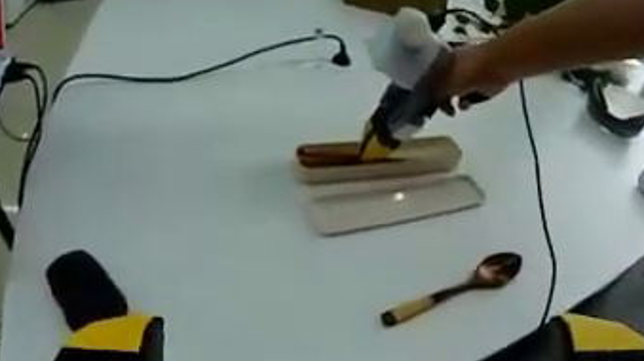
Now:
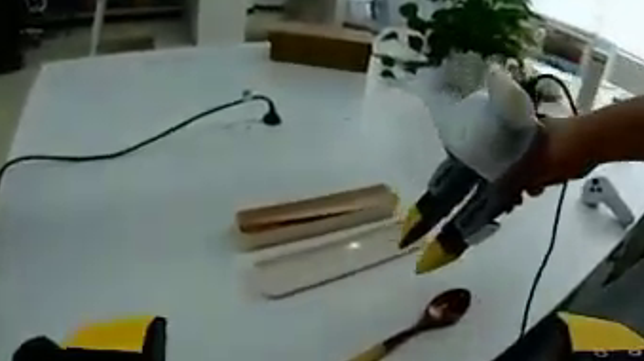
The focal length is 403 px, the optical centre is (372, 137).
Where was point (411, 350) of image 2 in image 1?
[457, 307]
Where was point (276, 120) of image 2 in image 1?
[346, 61]
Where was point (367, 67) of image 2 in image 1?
[442, 21]
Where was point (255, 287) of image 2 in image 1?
[310, 223]
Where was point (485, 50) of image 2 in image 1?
hidden
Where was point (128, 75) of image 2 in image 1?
[197, 4]
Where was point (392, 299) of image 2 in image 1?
[445, 252]
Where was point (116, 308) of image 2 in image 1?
[161, 234]
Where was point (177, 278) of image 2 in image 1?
[230, 205]
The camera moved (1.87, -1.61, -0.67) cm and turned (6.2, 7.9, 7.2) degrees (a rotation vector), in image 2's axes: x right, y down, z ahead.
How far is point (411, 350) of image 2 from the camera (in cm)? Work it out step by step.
Match in image 1: (457, 307)
Lens distortion: too large to triangulate
Estimated depth ≈ 37.3 cm
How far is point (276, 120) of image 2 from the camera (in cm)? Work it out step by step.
Match in image 1: (346, 61)
Lens distortion: small
With the camera's turn undone = (346, 61) rotated by (-6.2, -7.9, -7.2) degrees = (283, 112)
Shift in y = 112 - 120 = -8 px, too small to triangulate
Estimated depth ≈ 78.0 cm
